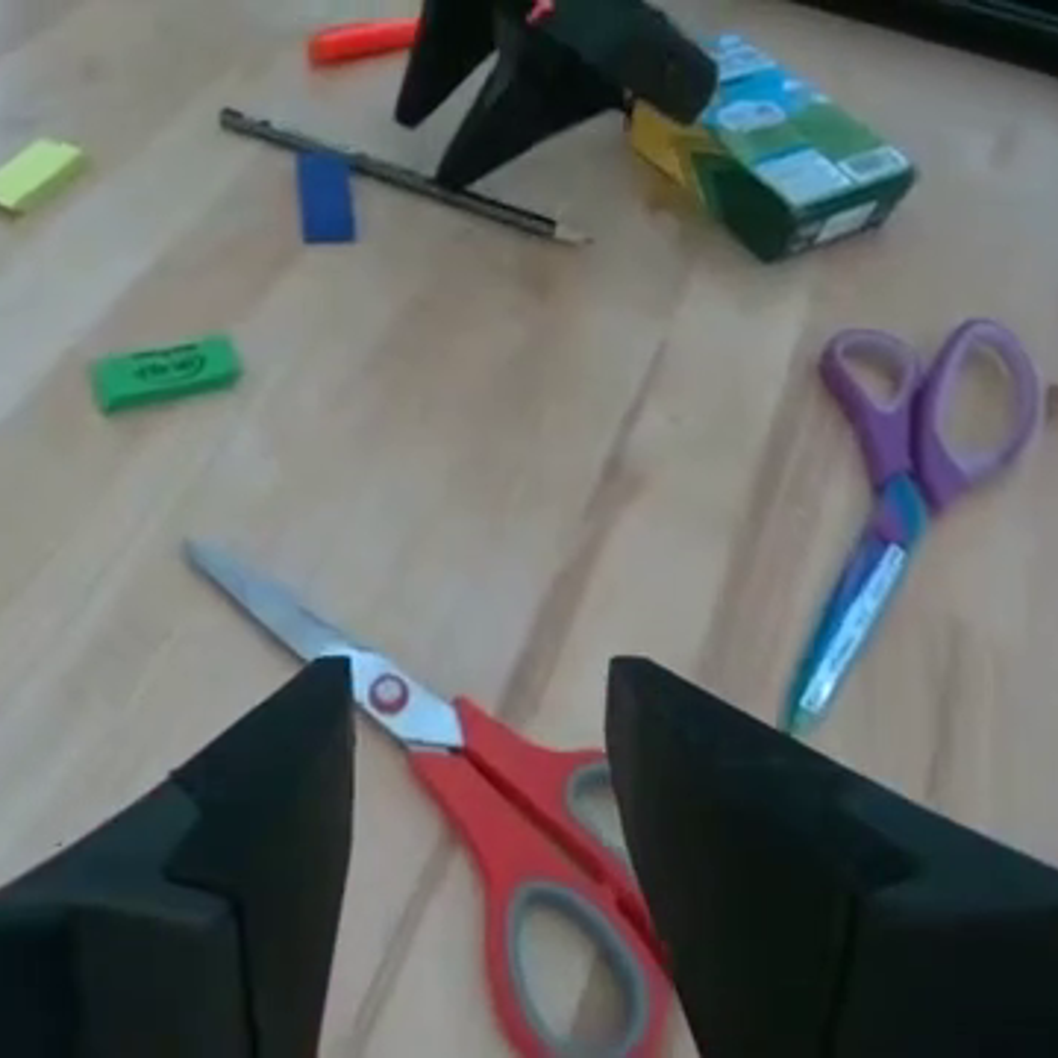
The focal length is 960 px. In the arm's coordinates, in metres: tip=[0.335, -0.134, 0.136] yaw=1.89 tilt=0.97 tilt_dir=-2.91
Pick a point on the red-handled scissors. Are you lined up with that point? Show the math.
Red-handled scissors: pixel (504, 783)
Where the gripper would land if lowered vertically: (370, 965)
Offset right in the picture ≈ 0.033 m
Offset up in the picture ≈ 0.044 m
Picture right, in the arm's axes = (cos(yaw), sin(yaw)) = (cos(1.89), sin(1.89)) = (-0.314, 0.949)
Picture up, in the arm's axes = (-sin(yaw), cos(yaw)) = (-0.949, -0.314)
Move = offset right * picture right + offset up * picture up = 0.033 * (-0.314, 0.949) + 0.044 * (-0.949, -0.314) = (-0.052, 0.018) m
New position = tip + move = (0.335, -0.134) + (-0.052, 0.018) = (0.283, -0.116) m
Length of the move = sqrt((-0.052)^2 + 0.018^2) = 0.055 m
Lined up (within 0.02 m)? 0.055 >= 0.02, so no
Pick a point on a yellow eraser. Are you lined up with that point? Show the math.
Yellow eraser: pixel (48, 163)
Where the gripper would land if lowered vertically: (370, 965)
Offset right in the picture ≈ -0.137 m
Offset up in the picture ≈ 0.299 m
Picture right, in the arm's axes = (cos(yaw), sin(yaw)) = (cos(1.89), sin(1.89)) = (-0.314, 0.949)
Picture up, in the arm's axes = (-sin(yaw), cos(yaw)) = (-0.949, -0.314)
Move = offset right * picture right + offset up * picture up = -0.137 * (-0.314, 0.949) + 0.299 * (-0.949, -0.314) = (-0.241, -0.224) m
New position = tip + move = (0.335, -0.134) + (-0.241, -0.224) = (0.094, -0.358) m
Length of the move = sqrt((-0.241)^2 + (-0.224)^2) = 0.329 m
Lined up (within 0.02 m)? 0.329 >= 0.02, so no
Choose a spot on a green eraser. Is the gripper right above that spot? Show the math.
Green eraser: pixel (166, 371)
Where the gripper would land if lowered vertically: (370, 965)
Offset right in the picture ≈ -0.074 m
Offset up in the picture ≈ 0.185 m
Picture right, in the arm's axes = (cos(yaw), sin(yaw)) = (cos(1.89), sin(1.89)) = (-0.314, 0.949)
Picture up, in the arm's axes = (-sin(yaw), cos(yaw)) = (-0.949, -0.314)
Move = offset right * picture right + offset up * picture up = -0.074 * (-0.314, 0.949) + 0.185 * (-0.949, -0.314) = (-0.152, -0.128) m
New position = tip + move = (0.335, -0.134) + (-0.152, -0.128) = (0.183, -0.262) m
Length of the move = sqrt((-0.152)^2 + (-0.128)^2) = 0.199 m
Lined up (within 0.02 m)? 0.199 >= 0.02, so no
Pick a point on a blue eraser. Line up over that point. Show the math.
Blue eraser: pixel (327, 224)
Where the gripper would land if lowered vertically: (370, 965)
Offset right in the picture ≈ -0.023 m
Offset up in the picture ≈ 0.273 m
Picture right, in the arm's axes = (cos(yaw), sin(yaw)) = (cos(1.89), sin(1.89)) = (-0.314, 0.949)
Picture up, in the arm's axes = (-sin(yaw), cos(yaw)) = (-0.949, -0.314)
Move = offset right * picture right + offset up * picture up = -0.023 * (-0.314, 0.949) + 0.273 * (-0.949, -0.314) = (-0.252, -0.108) m
New position = tip + move = (0.335, -0.134) + (-0.252, -0.108) = (0.083, -0.242) m
Length of the move = sqrt((-0.252)^2 + (-0.108)^2) = 0.274 m
Lined up before moving (within 0.02 m)? 0.274 >= 0.02, so no
